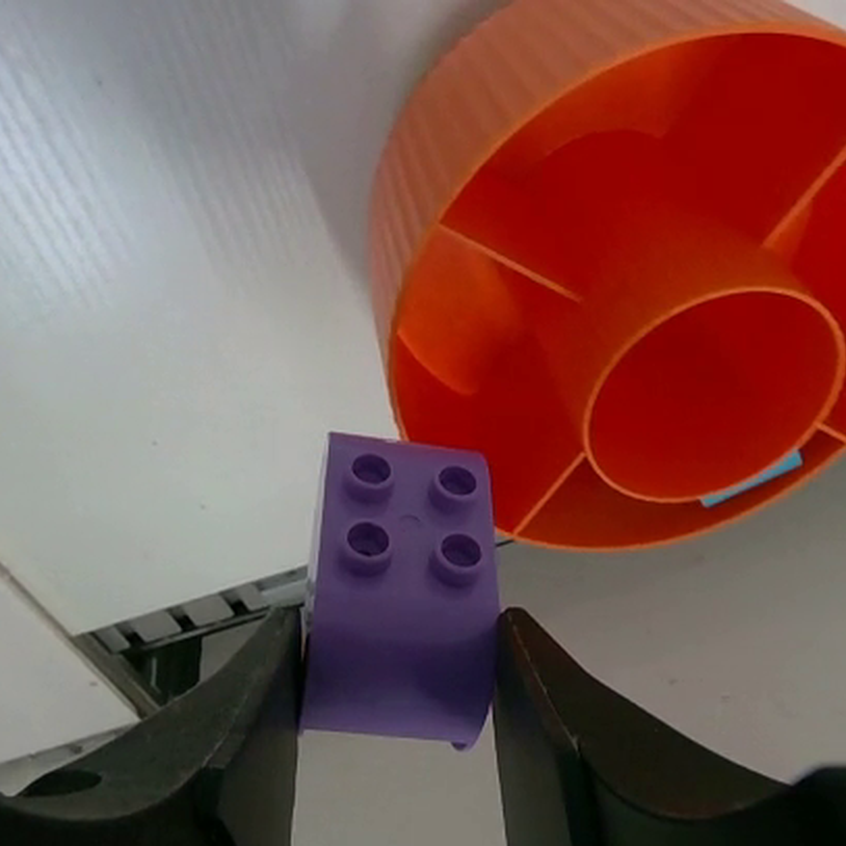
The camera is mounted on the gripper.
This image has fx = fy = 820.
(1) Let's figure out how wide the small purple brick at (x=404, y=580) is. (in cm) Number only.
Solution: 3.1
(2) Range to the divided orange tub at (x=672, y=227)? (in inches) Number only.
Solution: 7.8
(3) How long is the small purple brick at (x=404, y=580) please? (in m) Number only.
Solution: 0.052
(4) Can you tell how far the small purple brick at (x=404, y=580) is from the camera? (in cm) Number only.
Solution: 13.7
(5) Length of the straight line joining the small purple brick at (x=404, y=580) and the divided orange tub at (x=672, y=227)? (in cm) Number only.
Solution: 12.1
